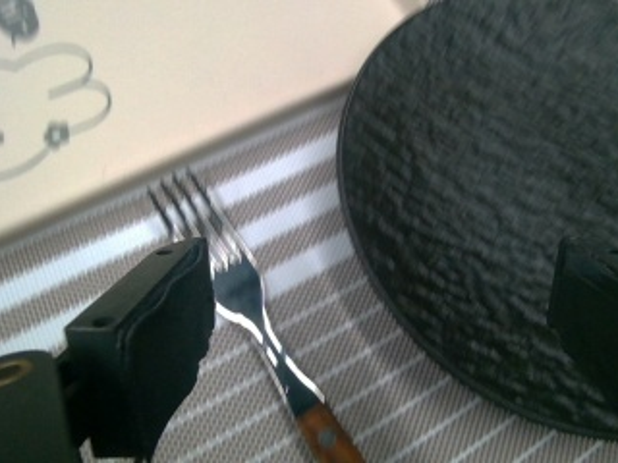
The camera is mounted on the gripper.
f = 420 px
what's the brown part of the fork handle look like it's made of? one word Wood
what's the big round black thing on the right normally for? serving or holding food
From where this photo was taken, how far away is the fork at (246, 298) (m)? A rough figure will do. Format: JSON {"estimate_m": 0.17}
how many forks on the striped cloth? just one
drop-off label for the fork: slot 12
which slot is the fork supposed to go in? The fork goes in slot 12.
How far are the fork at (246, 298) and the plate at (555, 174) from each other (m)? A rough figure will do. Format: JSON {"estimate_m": 0.15}
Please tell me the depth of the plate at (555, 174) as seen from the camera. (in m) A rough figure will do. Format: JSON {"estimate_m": 0.18}
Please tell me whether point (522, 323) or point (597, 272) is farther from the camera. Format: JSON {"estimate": "point (522, 323)"}
